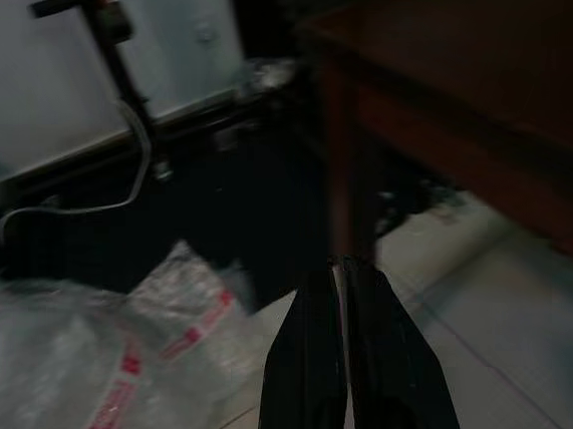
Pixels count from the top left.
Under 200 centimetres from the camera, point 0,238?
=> yes
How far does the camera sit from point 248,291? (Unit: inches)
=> Somewhere near 34.7 inches.
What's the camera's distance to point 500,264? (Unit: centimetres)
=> 86.4 centimetres from the camera.
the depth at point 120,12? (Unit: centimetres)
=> Roughly 91.9 centimetres from the viewpoint.
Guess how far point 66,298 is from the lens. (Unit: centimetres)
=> That's 71.5 centimetres.
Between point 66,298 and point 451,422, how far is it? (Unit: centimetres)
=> Around 77.6 centimetres, point to point.
